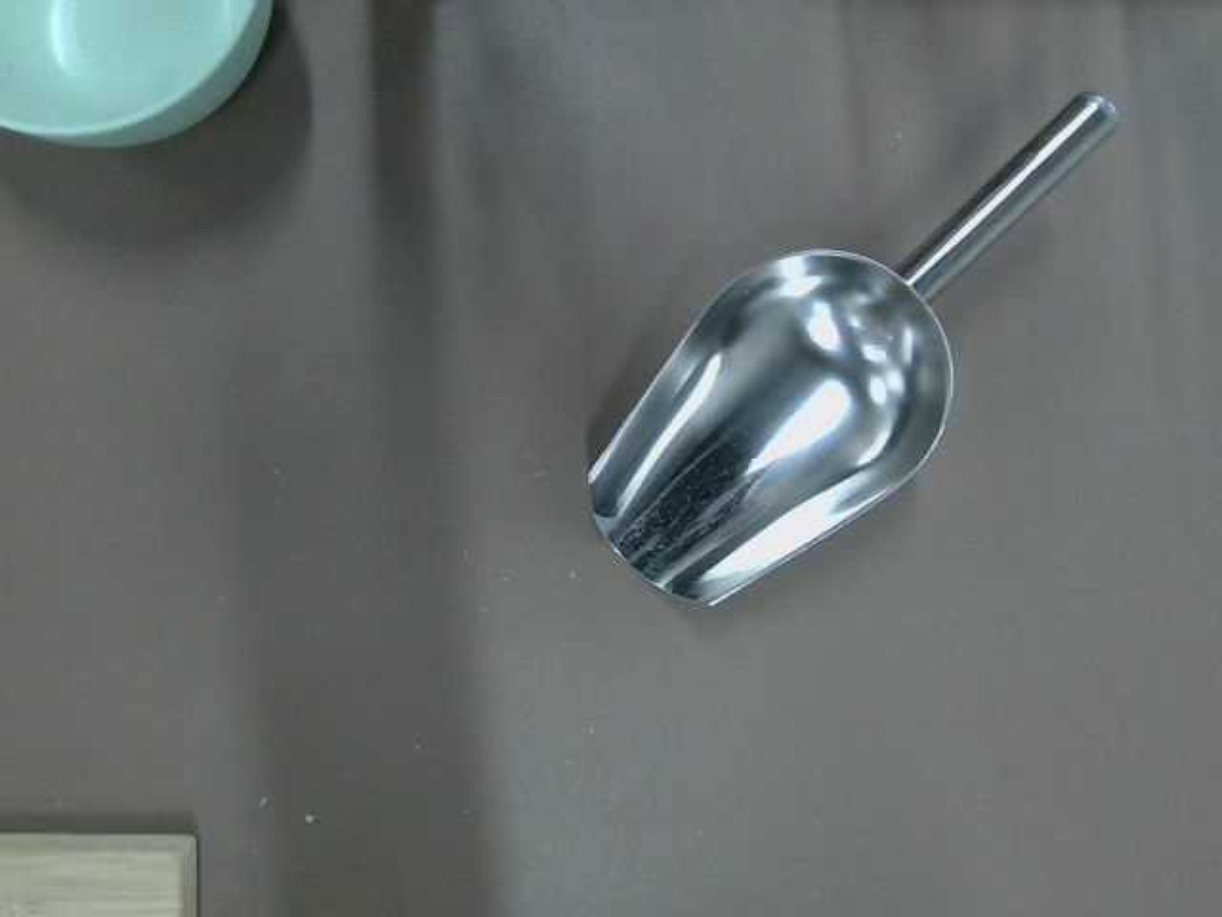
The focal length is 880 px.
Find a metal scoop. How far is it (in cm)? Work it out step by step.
Location: (799, 402)
Edge pixels: (778, 258), (950, 398)
Size in the image = √((950 - 778)² + (398 - 258)²) = 222 px
True size ≈ 8.1 cm
Distance = focal length × true size / size in the image = 880 × 8.1 / 222 = 32.1 cm
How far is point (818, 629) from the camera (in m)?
0.362
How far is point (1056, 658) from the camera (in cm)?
36.5
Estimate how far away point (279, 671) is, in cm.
35.4
